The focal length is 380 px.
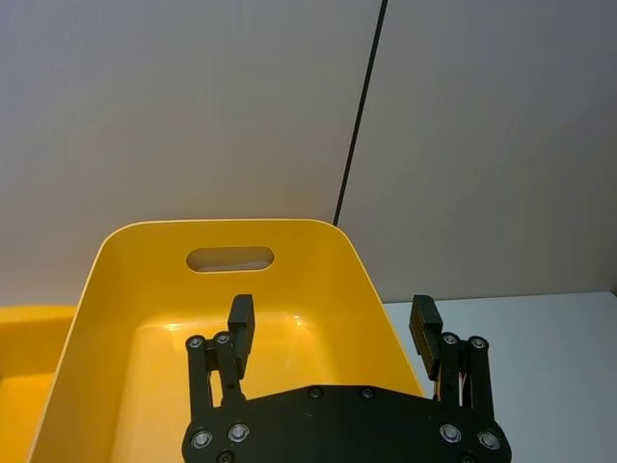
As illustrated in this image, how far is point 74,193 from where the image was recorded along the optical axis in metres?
0.29

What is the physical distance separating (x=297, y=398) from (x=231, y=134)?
0.714 feet

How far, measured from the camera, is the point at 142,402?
0.31 meters

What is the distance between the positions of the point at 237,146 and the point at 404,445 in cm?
24.1

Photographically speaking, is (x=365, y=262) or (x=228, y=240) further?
(x=365, y=262)

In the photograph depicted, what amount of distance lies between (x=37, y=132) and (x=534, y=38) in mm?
365

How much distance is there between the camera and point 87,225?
312mm

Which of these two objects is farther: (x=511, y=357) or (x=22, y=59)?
(x=511, y=357)

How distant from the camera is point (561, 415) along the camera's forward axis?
1.197 feet

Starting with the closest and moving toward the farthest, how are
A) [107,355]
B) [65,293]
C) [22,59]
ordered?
[22,59], [107,355], [65,293]

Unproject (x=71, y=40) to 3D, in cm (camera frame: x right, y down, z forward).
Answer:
(-14.6, -11.7, 23.0)

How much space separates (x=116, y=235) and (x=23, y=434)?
0.16 meters

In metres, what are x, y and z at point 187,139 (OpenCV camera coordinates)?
(-0.092, -0.069, 0.283)

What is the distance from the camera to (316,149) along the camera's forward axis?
0.31m

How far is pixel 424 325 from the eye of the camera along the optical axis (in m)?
0.15

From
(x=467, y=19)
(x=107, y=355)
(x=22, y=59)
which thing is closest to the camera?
(x=22, y=59)

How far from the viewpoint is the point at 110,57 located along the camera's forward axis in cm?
23.9

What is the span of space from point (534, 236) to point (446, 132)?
7.47 inches

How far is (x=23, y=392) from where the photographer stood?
301mm

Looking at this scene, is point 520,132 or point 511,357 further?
point 511,357

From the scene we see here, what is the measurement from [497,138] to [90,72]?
12.58 inches

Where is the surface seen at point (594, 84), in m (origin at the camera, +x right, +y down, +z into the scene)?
(0.236, -0.122, 0.311)

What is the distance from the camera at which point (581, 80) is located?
307mm
